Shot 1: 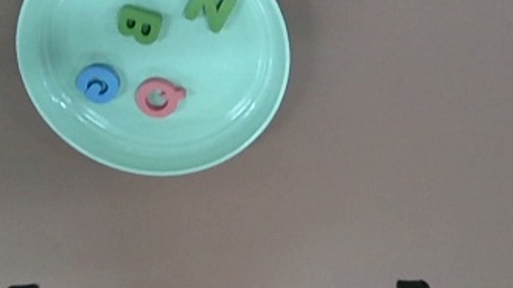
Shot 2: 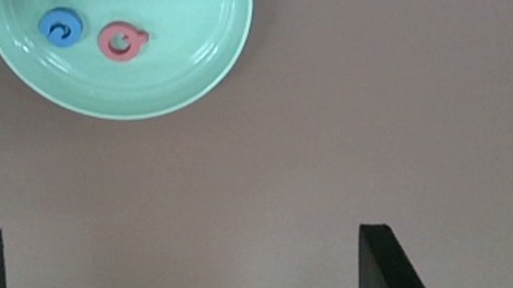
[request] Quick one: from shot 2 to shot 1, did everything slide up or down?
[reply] Down
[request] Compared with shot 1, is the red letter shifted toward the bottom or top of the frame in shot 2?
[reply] Top
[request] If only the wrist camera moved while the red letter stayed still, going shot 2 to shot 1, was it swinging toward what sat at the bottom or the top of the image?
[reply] The top
